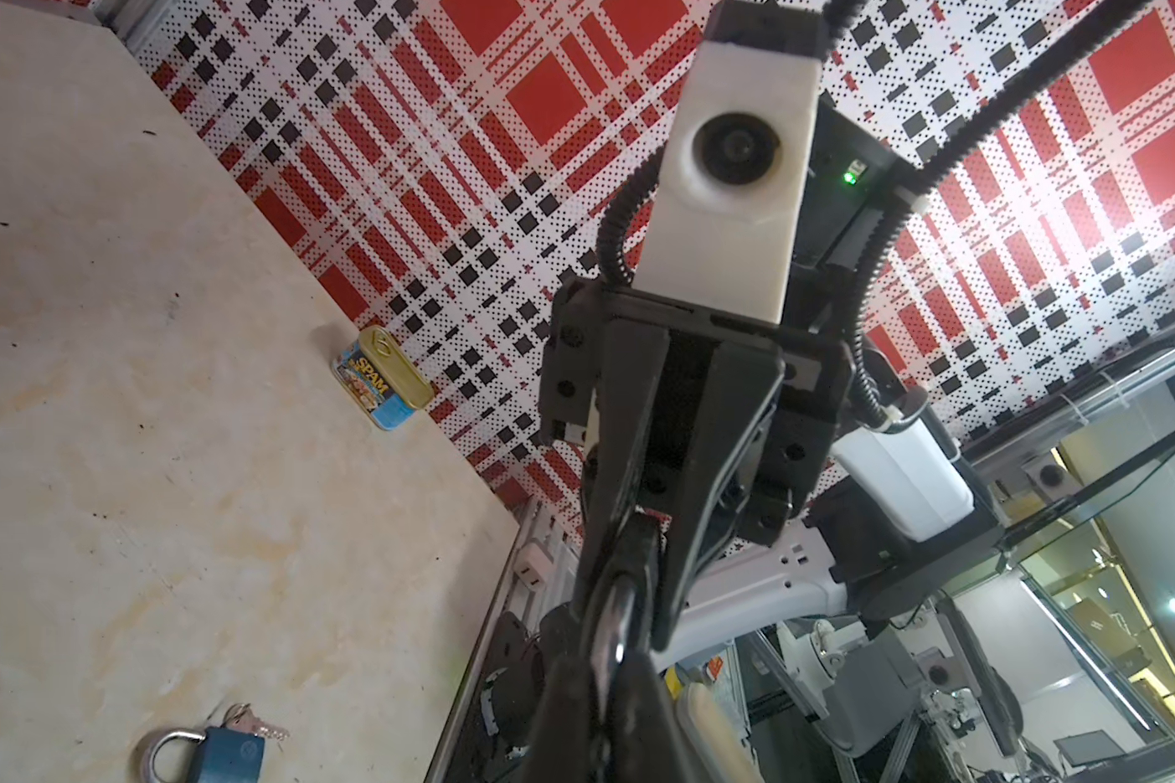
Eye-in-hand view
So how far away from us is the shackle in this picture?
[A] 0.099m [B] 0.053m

[A] 0.099m

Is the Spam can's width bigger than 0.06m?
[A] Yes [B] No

[A] Yes

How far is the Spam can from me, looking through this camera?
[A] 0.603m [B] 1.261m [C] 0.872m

[A] 0.603m

